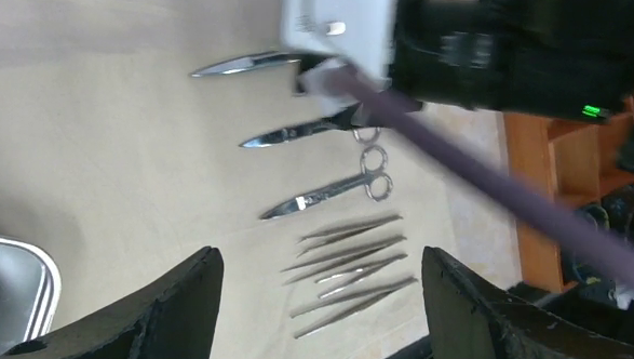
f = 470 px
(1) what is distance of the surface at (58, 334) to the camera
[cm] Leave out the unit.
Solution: 7.7
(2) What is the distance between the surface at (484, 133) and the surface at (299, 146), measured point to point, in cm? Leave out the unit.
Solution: 22.8
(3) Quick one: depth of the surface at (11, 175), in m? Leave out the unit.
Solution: 0.299
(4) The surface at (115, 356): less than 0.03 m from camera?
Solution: No
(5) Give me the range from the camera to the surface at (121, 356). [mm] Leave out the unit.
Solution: 72
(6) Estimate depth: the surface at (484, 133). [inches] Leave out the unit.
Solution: 20.1
